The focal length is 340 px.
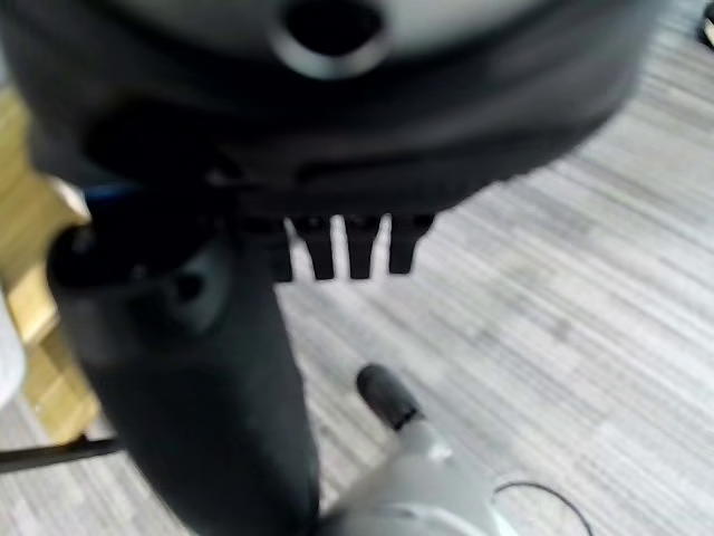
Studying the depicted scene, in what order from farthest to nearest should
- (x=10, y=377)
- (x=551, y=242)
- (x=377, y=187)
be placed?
(x=551, y=242)
(x=10, y=377)
(x=377, y=187)

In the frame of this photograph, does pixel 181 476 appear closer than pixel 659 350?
Yes

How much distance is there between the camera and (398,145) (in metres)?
0.053

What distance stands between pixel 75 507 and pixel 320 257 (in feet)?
2.823

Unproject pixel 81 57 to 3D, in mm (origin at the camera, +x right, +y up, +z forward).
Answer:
(-34, 27, 40)

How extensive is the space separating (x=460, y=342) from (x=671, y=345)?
0.300 meters

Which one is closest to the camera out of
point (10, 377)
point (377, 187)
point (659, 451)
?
point (377, 187)

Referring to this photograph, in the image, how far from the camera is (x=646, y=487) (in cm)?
45.5

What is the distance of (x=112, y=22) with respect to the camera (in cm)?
3.7

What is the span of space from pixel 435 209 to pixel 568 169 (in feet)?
2.232

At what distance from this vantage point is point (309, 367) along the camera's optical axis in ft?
1.986

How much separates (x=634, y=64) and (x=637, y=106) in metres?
0.796

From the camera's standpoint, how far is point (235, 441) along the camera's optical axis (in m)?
0.092

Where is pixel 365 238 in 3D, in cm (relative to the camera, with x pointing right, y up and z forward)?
(0.2, 1.4, 11.2)

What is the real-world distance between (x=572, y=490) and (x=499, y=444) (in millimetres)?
107

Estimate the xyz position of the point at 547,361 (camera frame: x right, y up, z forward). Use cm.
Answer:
(29.1, -12.7, 52.6)

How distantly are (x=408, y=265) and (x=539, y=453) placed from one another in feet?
1.669

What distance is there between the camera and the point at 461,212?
0.633m

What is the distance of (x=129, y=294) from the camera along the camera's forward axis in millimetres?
68

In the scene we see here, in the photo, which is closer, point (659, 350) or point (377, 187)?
point (377, 187)

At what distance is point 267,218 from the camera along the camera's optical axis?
0.263 feet

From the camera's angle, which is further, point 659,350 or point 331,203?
point 659,350

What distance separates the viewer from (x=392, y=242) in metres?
0.118
